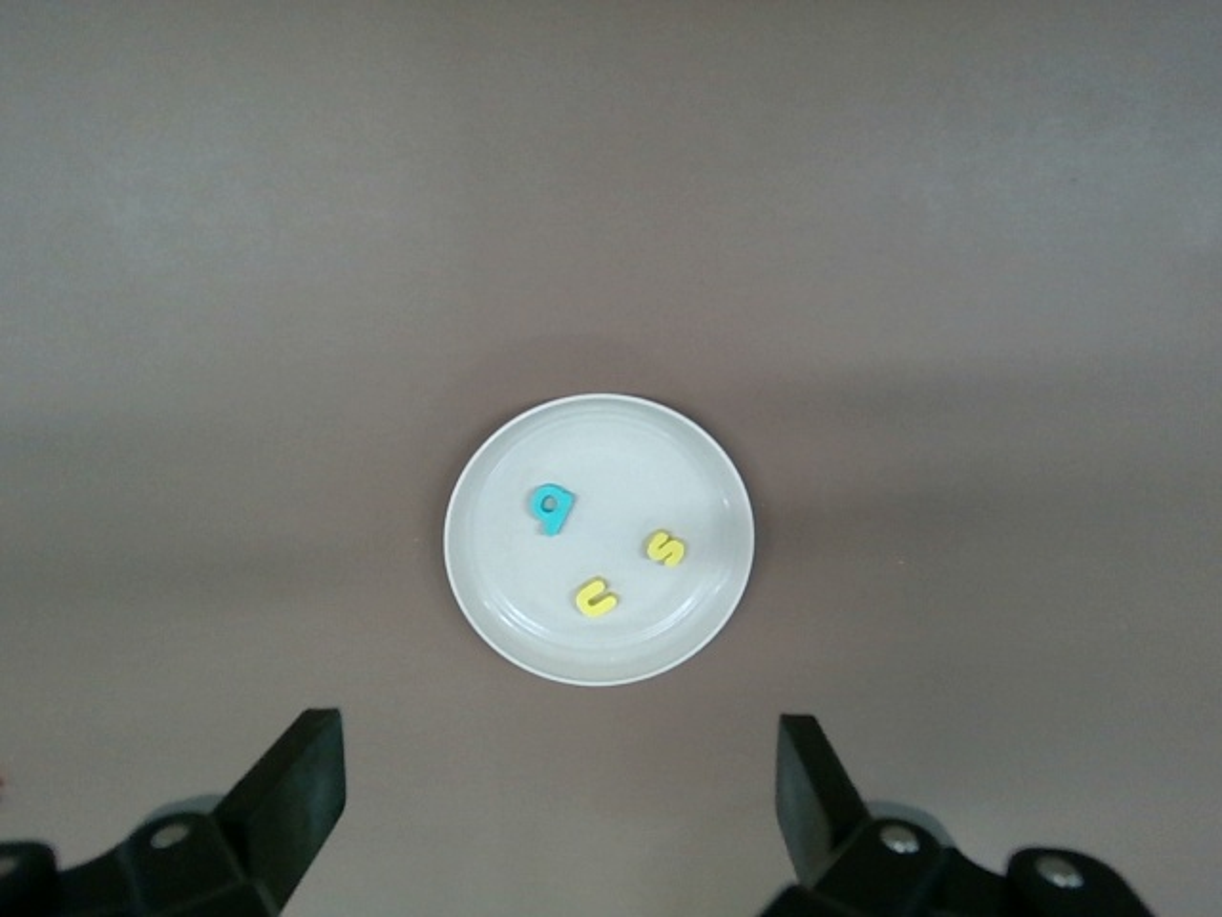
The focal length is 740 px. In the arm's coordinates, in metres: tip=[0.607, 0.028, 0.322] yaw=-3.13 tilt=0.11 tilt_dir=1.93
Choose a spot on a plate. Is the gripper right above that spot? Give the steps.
Plate: at (600, 530)
Spot straight below the gripper: (574, 447)
Offset right in the picture ≈ 0.015 m
Offset up in the picture ≈ -0.057 m
Picture right, in the arm's axes = (cos(yaw), sin(yaw)) = (cos(-3.13), sin(-3.13)) = (-1.000, -0.012)
Picture up, in the arm's axes = (-sin(yaw), cos(yaw)) = (0.012, -1.000)
Move = offset right × picture right + offset up × picture up = 0.015 × (-1.000, -0.012) + (-0.057) × (0.012, -1.000) = (-0.016, 0.057) m
New position = tip + move = (0.607, 0.028) + (-0.016, 0.057) = (0.591, 0.085) m
Length of the move = √((-0.016)² + 0.057²) = 0.059 m
Lined up (within 0.02 m)? 0.059 ≥ 0.02, so no
